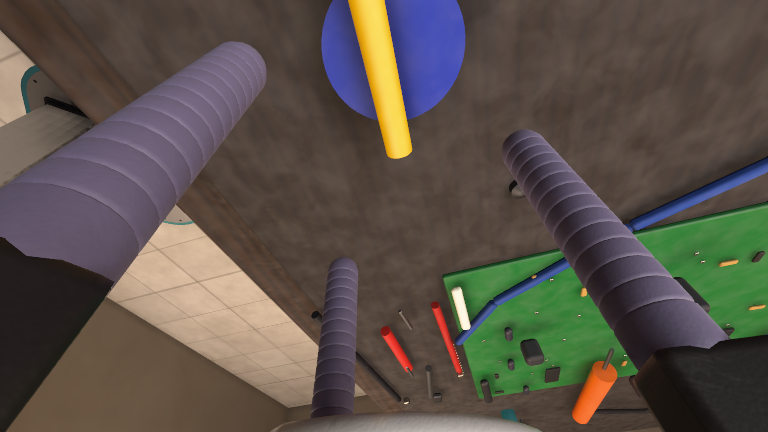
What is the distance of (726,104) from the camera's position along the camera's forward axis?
39.0 cm

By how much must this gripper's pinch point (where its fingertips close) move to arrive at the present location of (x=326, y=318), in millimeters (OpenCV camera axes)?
(-22, 68, 4)

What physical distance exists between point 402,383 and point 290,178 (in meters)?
0.802

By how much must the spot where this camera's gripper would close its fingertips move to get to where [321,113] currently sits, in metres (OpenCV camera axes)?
(-0.072, -0.106, 0.235)

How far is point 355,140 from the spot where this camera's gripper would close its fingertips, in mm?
274

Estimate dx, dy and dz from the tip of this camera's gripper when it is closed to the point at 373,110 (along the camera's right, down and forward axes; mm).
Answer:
(-7, -96, 196)

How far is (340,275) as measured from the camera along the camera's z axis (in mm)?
160

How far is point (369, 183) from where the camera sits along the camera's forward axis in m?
0.446

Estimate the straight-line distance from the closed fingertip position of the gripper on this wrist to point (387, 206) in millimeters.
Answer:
337

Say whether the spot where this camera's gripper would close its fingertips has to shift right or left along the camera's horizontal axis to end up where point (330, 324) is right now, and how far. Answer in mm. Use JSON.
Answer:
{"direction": "left", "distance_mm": 20}

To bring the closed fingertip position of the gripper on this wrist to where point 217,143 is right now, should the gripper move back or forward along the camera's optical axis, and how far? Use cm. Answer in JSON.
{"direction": "back", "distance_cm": 7.0}

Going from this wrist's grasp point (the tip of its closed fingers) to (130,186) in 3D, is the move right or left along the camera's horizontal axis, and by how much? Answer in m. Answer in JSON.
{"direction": "left", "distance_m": 0.032}

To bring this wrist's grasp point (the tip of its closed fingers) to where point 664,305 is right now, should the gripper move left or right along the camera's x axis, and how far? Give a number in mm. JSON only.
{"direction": "right", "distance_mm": 62}

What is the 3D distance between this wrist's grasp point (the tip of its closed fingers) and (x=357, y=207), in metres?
0.338

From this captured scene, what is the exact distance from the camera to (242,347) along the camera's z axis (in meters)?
2.359

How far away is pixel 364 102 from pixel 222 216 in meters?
0.360

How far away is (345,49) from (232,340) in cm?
251.8

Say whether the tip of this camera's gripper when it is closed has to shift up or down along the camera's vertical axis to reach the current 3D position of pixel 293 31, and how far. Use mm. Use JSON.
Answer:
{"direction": "up", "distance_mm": 171}

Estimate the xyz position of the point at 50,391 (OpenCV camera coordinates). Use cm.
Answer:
(-165.7, 87.2, 151.4)

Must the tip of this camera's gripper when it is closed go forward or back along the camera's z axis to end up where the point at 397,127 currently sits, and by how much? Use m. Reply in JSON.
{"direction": "forward", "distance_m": 0.179}
